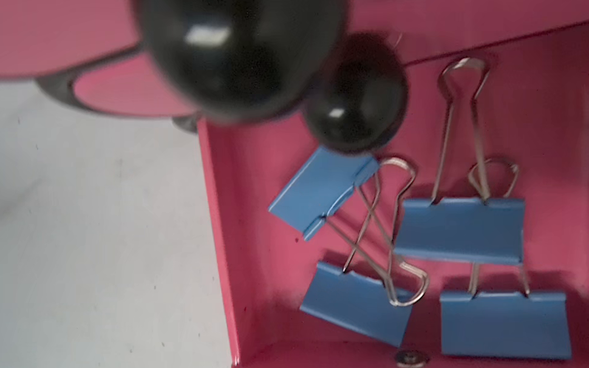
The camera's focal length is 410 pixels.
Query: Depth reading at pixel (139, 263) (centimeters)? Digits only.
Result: 26.5
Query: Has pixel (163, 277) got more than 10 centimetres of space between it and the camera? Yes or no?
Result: Yes.
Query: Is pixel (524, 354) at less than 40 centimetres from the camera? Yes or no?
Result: Yes.
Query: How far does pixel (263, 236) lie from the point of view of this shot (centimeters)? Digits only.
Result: 20.7
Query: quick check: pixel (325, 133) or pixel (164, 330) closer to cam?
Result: pixel (325, 133)
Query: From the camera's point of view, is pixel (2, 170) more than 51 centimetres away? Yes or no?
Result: No.
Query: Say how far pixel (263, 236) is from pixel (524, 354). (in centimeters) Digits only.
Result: 12.8
